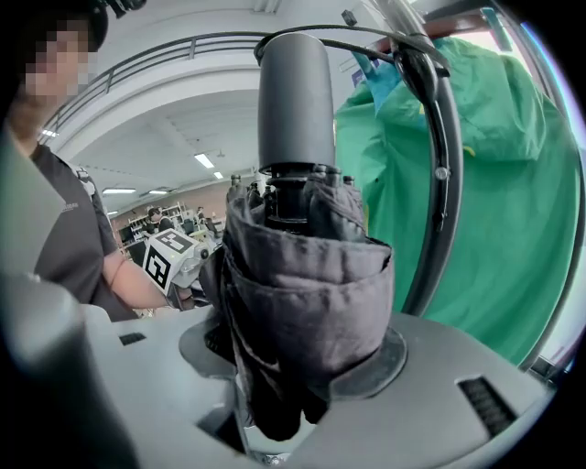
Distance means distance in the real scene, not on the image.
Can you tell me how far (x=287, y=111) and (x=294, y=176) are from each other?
4.4 centimetres

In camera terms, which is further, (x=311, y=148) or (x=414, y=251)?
(x=414, y=251)

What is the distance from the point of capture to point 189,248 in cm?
19.8

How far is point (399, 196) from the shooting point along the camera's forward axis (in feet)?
0.633

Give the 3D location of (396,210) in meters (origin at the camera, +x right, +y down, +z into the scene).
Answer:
(0.176, -0.037, 0.204)

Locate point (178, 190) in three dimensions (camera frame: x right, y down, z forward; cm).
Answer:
(-345.1, -125.3, 333.0)

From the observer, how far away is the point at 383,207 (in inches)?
8.25

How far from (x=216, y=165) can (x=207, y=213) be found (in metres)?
1.525

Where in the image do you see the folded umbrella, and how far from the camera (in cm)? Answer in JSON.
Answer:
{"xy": [308, 266], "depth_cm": 5.0}

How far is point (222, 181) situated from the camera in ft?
12.092

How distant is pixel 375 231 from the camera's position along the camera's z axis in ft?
0.737

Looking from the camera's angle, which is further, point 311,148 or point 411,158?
point 411,158

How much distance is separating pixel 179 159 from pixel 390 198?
13.544ft

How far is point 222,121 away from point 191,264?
2.788 m

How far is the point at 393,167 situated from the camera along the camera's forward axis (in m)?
0.181

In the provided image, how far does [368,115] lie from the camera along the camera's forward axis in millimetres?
181

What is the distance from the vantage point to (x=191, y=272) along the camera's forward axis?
0.182m

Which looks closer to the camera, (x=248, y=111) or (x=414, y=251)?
(x=414, y=251)
